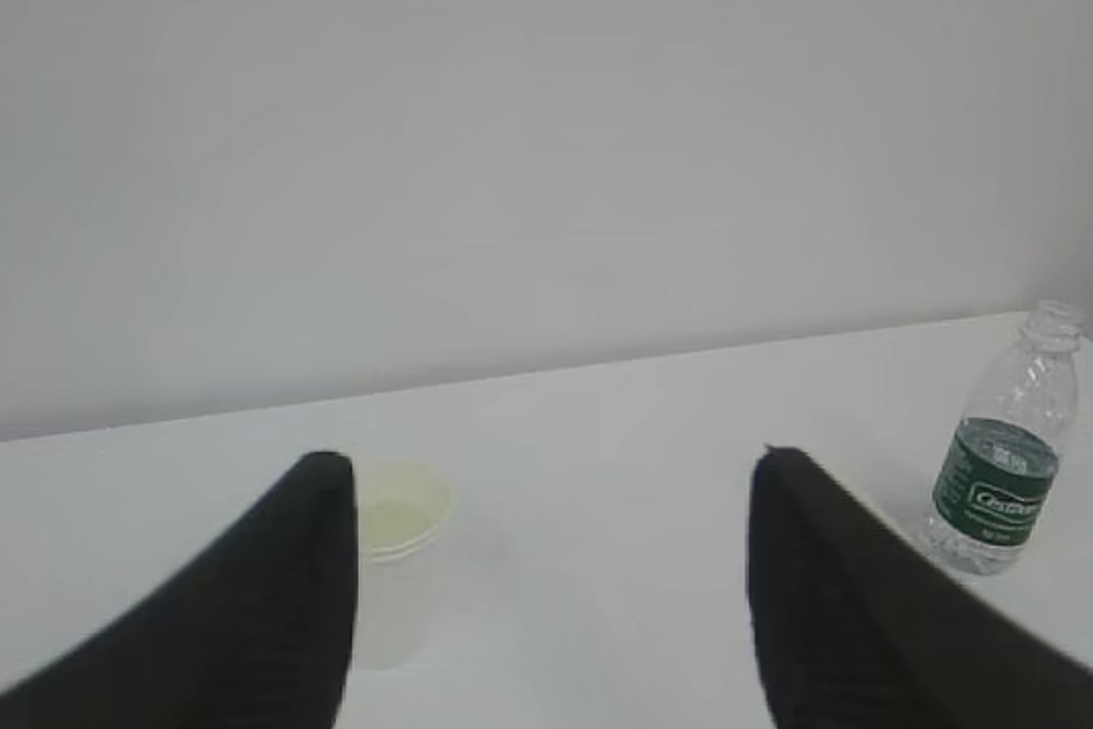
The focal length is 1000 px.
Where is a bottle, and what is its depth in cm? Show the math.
Location: (1016, 422)
Opposite edges: (958, 566), (1067, 305)
Apparent size = √((1067 − 958)² + (566 − 305)²) = 283 px
True size ≈ 17.3 cm
Depth = focal length × true size ÷ apparent size = 1000 × 17.3 ÷ 283 = 61.1 cm
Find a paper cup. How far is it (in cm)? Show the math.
Location: (406, 499)
Opposite edges: (402, 665), (405, 463)
Apparent size = √((405 − 402)² + (665 − 463)²) = 202 px
True size ≈ 10.2 cm
Depth = focal length × true size ÷ apparent size = 1000 × 10.2 ÷ 202 = 50.5 cm
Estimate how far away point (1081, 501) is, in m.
0.69
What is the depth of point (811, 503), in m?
0.10
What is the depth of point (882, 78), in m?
0.81
